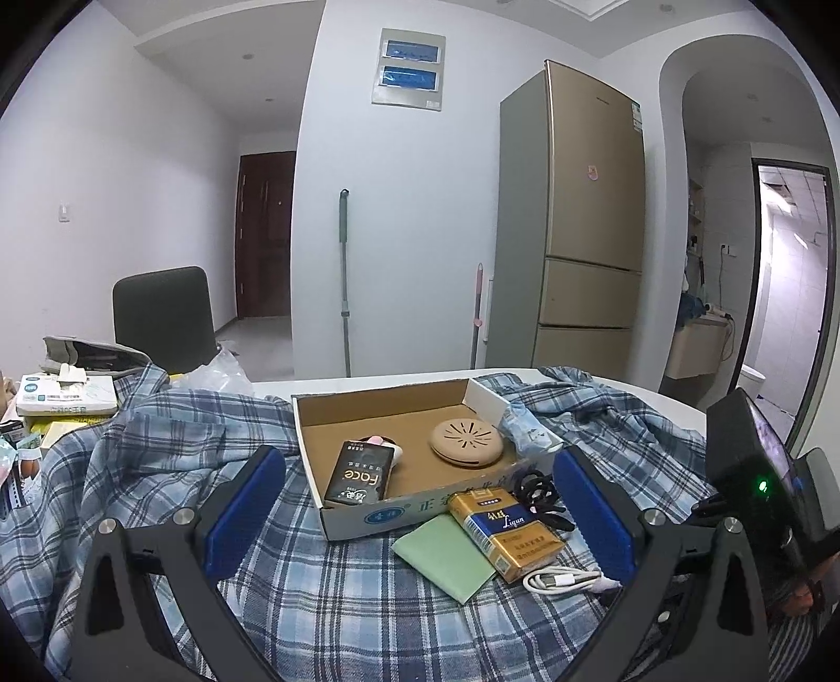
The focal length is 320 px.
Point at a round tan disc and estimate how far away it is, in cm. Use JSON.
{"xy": [466, 443], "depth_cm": 34.0}
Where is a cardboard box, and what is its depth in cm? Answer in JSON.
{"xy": [399, 517], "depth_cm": 22.7}
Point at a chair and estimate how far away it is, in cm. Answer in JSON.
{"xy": [163, 320], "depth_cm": 76.8}
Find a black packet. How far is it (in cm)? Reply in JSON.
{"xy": [360, 476], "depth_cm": 25.2}
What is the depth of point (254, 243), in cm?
347.9
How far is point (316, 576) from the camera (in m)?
0.182
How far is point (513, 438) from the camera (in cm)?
31.4
